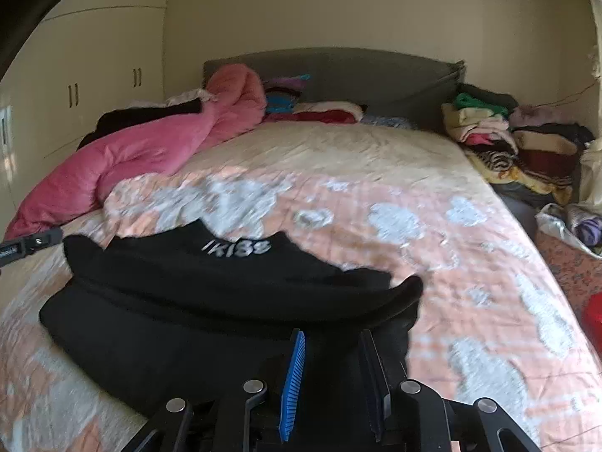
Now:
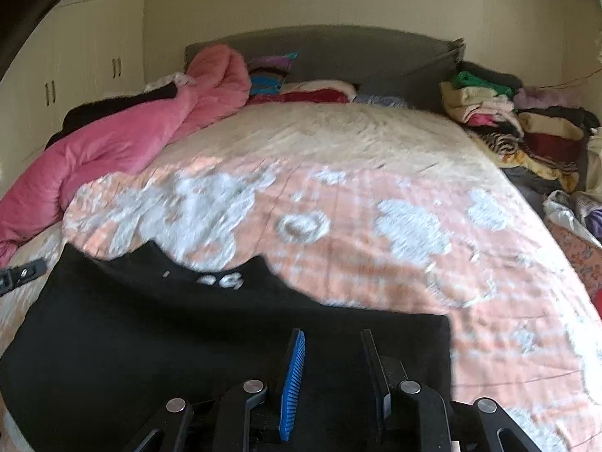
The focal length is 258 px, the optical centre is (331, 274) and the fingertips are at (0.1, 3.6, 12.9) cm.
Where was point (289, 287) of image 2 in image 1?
[302, 251]
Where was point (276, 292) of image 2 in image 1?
[292, 253]
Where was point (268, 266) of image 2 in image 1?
[287, 238]
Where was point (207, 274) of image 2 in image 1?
[245, 240]
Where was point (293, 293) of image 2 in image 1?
[304, 254]
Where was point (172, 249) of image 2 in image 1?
[213, 229]
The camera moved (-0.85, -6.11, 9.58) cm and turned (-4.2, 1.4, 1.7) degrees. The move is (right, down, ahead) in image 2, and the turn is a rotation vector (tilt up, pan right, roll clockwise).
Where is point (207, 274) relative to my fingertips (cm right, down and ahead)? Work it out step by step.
Match in image 1: (245, 240)
Lens distortion: small
Corrected for the turn = (245, 240) rotated by (4.2, -1.4, -1.7) degrees = (236, 223)
Disparity in y = 223 − 274 = -51 px
Pixels from centre = 223 − 274 = -51 px
Depth = (focal length × move down − pixels from centre × move ahead) / disparity = (258 × (-6.11) − (-51) × 9.58) / (-51) = (-1576.38 − (-488.58)) / (-51) = -1087.8 / (-51) = 21.3 cm
Right of the camera ≈ -11.0 cm
Down from the camera ≈ 0.0 cm
From the fingertips = (right, down, depth) − fingertips = (-11.0, 0.0, 21.3) − (0.1, 3.6, 12.9) = (-11.1, -3.6, 8.4) cm
If I closed now, would that point be between the fingertips? no
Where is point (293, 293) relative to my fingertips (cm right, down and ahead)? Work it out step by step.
Match in image 1: (304, 254)
Lens distortion: small
Corrected for the turn = (304, 254) rotated by (4.2, -1.4, -1.7) degrees = (296, 236)
Disparity in y = 236 − 293 = -57 px
Pixels from centre = 236 − 274 = -38 px
Depth = (focal length × move down − pixels from centre × move ahead) / disparity = (258 × (-6.11) − (-38) × 9.58) / (-57) = (-1576.38 − (-364.04)) / (-57) = -1212.34 / (-57) = 21.3 cm
Right of the camera = (x − centre x) × depth / focal length = (293 − 331) × 21.3 / 258 = -3.1 cm
Down from the camera = (y − centre y) × depth / focal length = (293 − 274) × 21.3 / 258 = 1.6 cm
From the fingertips = (right, down, depth) − fingertips = (-3.1, 1.6, 21.3) − (0.1, 3.6, 12.9) = (-3.2, -2.0, 8.4) cm
If I closed now, would that point be between the fingertips? no
